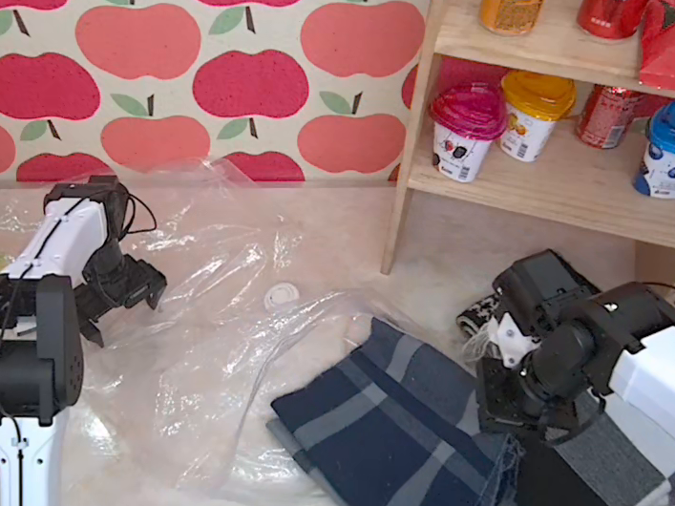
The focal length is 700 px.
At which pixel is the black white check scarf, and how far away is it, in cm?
(575, 490), 81.0 cm
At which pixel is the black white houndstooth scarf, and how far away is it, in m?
(581, 283), 1.050 m
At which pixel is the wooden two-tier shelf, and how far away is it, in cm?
(587, 193), 93.8 cm
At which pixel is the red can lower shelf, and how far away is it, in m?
(603, 120), 0.940 m
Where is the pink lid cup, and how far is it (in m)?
(466, 116), 0.871 m
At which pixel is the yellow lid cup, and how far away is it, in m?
(533, 102), 0.891 m
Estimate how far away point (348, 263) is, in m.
1.12
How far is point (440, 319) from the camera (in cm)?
106.3
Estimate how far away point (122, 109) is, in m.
1.16
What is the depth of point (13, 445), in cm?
64.6
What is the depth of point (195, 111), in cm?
115.6
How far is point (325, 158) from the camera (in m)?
1.23
